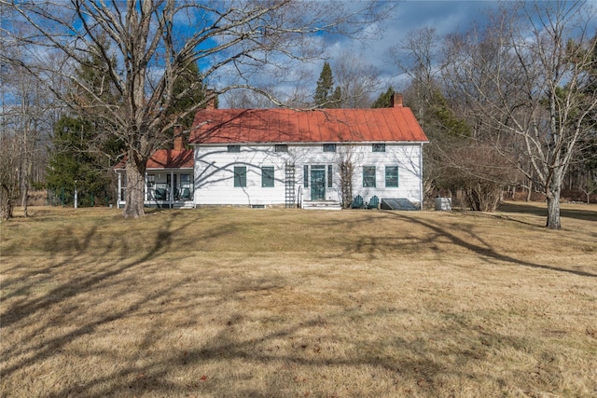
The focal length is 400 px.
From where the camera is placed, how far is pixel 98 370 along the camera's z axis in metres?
3.38

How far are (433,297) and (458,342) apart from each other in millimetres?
1753

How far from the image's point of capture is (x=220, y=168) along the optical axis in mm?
21062

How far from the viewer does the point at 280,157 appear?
2109 centimetres

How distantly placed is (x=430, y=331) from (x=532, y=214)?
18502 mm

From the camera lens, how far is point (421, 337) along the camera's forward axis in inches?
162

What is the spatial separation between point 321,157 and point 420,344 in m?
17.5

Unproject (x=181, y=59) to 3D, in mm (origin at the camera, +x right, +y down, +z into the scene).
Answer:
(-4302, -5142, 14531)

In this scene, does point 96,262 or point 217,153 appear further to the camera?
point 217,153

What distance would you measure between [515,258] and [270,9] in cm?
1105

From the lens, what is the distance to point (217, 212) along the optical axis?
16.2m

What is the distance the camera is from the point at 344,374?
3289mm

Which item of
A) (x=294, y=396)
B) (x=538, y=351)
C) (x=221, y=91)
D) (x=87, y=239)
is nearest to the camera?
(x=294, y=396)

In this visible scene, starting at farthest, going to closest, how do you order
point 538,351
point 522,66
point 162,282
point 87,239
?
point 522,66 > point 87,239 > point 162,282 > point 538,351

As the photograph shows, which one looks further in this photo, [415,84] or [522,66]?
[415,84]

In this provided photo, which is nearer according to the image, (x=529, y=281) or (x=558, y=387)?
(x=558, y=387)

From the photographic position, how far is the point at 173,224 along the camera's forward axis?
1303cm

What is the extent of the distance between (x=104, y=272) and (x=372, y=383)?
242 inches

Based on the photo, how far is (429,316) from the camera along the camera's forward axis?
4.85 m

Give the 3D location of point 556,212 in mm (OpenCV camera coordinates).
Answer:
(8561, 464, 13125)

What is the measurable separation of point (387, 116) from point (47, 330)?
2113cm

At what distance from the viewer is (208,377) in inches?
127

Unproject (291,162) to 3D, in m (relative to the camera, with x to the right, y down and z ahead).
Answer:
(-0.37, -1.93, 21.03)
